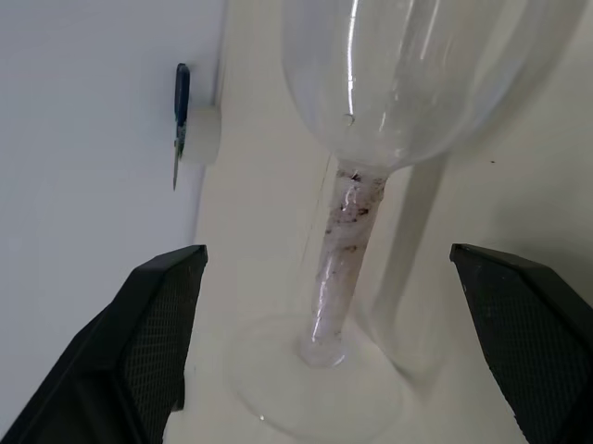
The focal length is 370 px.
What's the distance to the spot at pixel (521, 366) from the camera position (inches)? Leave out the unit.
2.9

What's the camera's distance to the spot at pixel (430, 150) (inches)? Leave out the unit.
4.2

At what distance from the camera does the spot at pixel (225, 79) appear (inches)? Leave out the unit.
19.2

